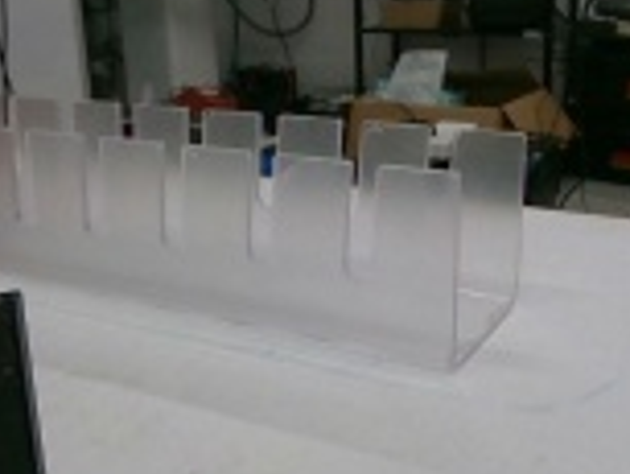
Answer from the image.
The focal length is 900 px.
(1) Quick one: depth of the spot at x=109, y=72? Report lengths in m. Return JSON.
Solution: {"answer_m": 3.08}
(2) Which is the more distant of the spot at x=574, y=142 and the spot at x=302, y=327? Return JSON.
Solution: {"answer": "spot at x=574, y=142"}
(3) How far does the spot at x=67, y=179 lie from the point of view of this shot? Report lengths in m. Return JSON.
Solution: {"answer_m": 0.35}
